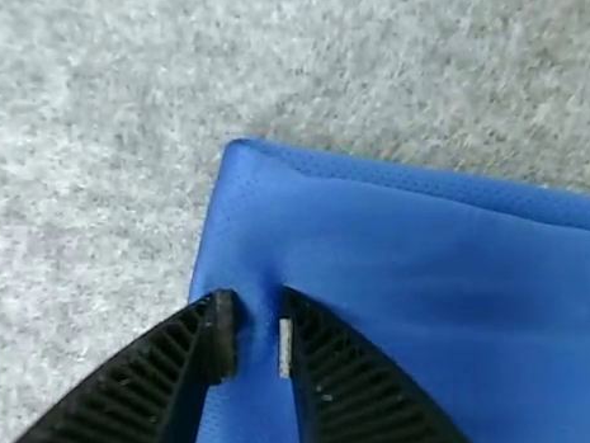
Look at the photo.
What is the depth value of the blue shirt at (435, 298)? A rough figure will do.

0.12 m

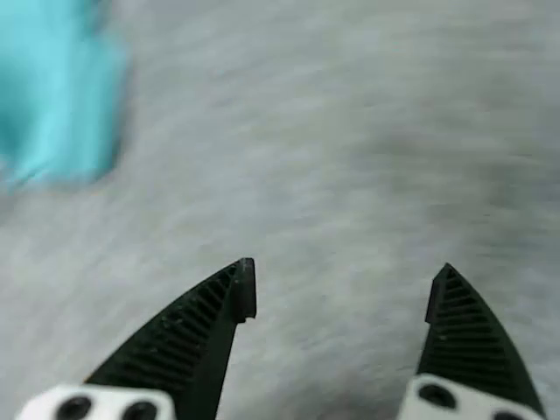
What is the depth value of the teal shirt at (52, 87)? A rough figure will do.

0.20 m

